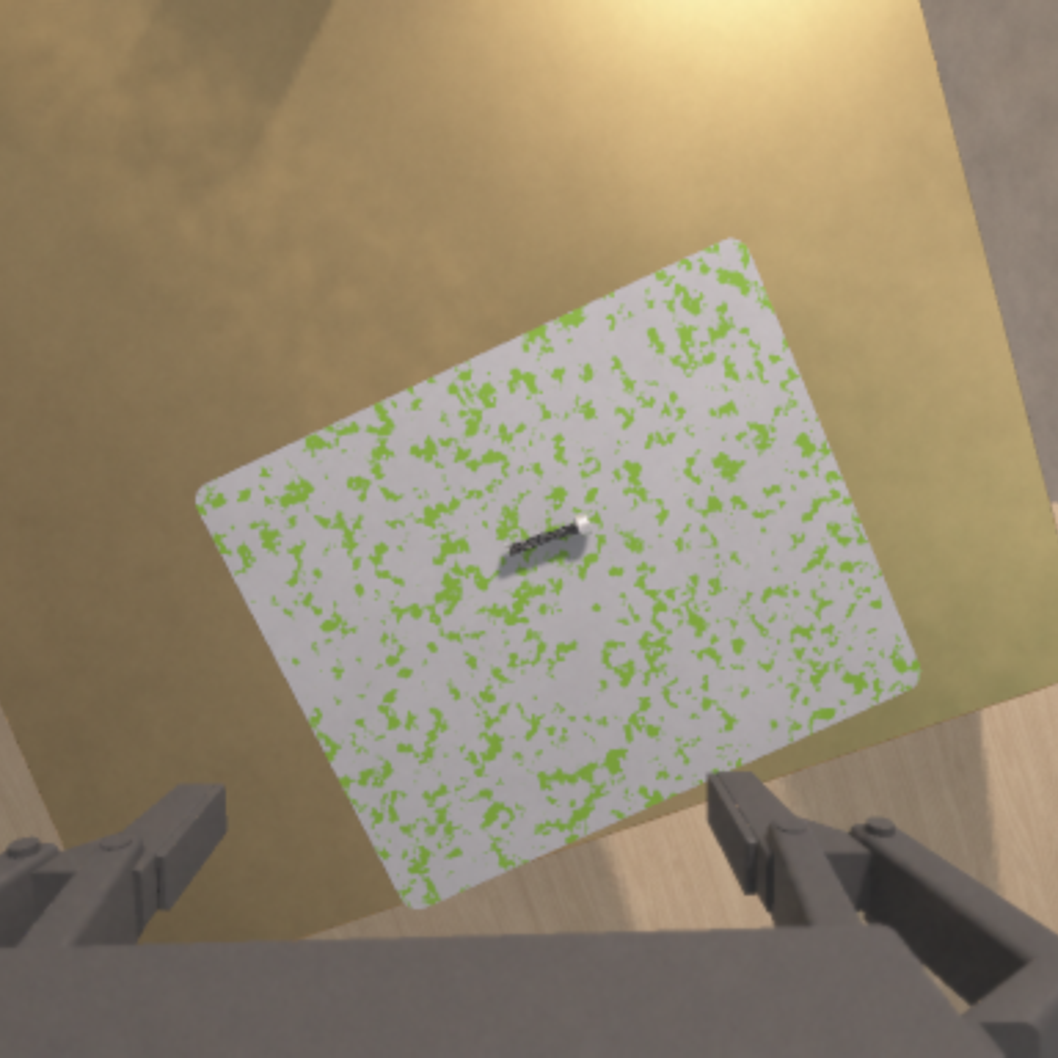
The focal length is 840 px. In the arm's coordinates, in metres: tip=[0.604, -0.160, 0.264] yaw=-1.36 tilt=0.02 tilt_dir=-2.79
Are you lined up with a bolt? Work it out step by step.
Bolt: pixel (552, 535)
Where the gripper would land: (494, 556)
Error right in the image ≈ 0.034 m
Error up in the image ≈ 0.013 m
Image right, in the arm's axes = (cos(yaw), sin(yaw)) = (cos(-1.36), sin(-1.36)) = (0.209, -0.978)
Image up, in the arm's axes = (-sin(yaw), cos(yaw)) = (0.978, 0.209)
Move = error right * image right + error up * image up = 0.034 * (0.209, -0.978) + 0.013 * (0.978, 0.209) = (0.020, -0.031) m
Goal = tip + move = (0.604, -0.160) + (0.020, -0.031) = (0.624, -0.191) m
Length of the move = sqrt(0.020^2 + (-0.031)^2) = 0.037 m
Lined up (within 0.02 m)? 0.037 >= 0.02, so no
